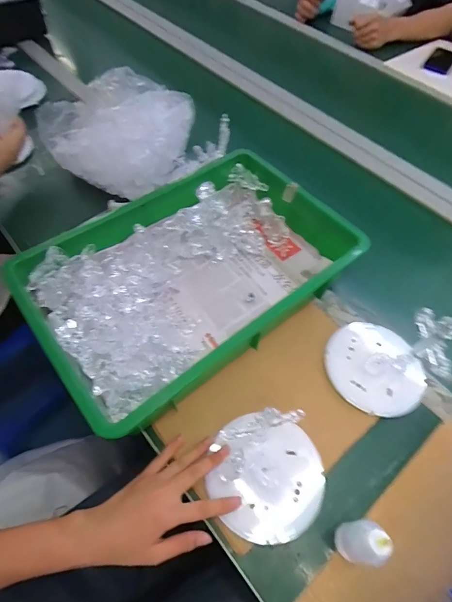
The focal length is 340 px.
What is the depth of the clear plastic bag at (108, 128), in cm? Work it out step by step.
Opposite edges: (39, 107), (175, 169)
Actual span ≈ 27.1 cm
Span in the image = √((175 − 39)² + (169 − 107)²) = 149 px
Distance = focal length × actual span / span in the image = 340 × 27.1 / 149 = 61.8 cm
